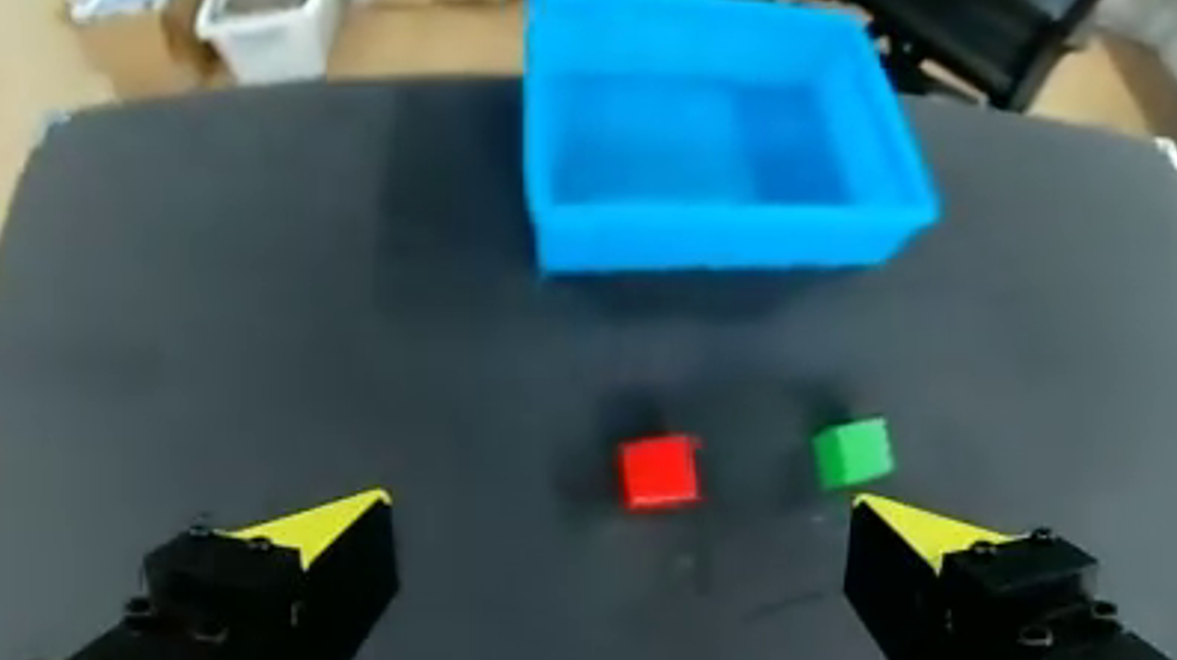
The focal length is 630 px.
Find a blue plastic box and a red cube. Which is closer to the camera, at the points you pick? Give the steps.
Blue plastic box: at (702, 132), depth: about 41.2 cm
Red cube: at (658, 465), depth: about 28.4 cm
Depths: 28.4 < 41.2
Closer: red cube
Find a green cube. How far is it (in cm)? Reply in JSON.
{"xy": [854, 450], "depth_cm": 30.2}
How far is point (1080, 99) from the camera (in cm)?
173.4
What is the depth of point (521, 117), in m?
0.40
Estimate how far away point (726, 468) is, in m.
0.32
